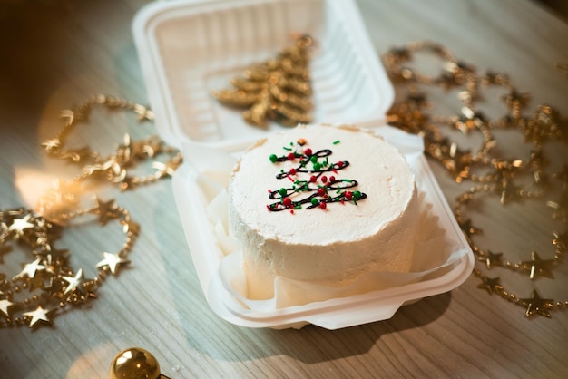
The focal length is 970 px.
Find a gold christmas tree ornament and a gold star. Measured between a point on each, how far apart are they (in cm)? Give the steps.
Gold christmas tree ornament: at (275, 88), depth ≈ 65.1 cm
Gold star: at (30, 269), depth ≈ 54.7 cm
Offset in the image plane ≈ 17.8 cm
Depth offset = 65.1 - 54.7 = 10.4 cm
Total distance = √(offset in the image plane² + depth offset²) = √(17.8² + 10.4²) = 20.6 cm
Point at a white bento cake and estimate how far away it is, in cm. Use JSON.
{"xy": [321, 208], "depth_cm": 50.4}
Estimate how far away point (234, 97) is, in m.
0.648
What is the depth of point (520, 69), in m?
0.661
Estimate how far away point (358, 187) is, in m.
0.515
